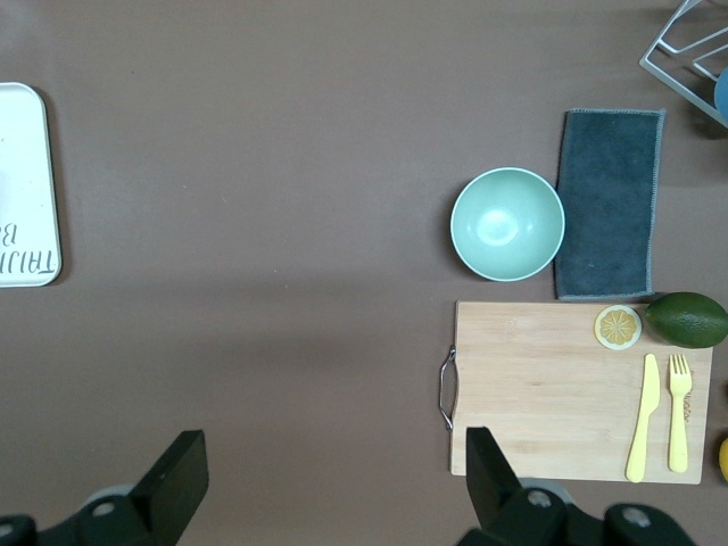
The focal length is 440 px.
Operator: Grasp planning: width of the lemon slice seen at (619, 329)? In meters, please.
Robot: About 0.059 m
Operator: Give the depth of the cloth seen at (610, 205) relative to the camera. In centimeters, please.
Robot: About 55.5 cm
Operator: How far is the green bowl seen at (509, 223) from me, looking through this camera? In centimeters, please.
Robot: About 55.5 cm
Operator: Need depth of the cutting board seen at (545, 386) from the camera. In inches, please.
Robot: About 22.6 in
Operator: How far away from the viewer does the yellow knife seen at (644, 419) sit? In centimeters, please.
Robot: About 57.2 cm
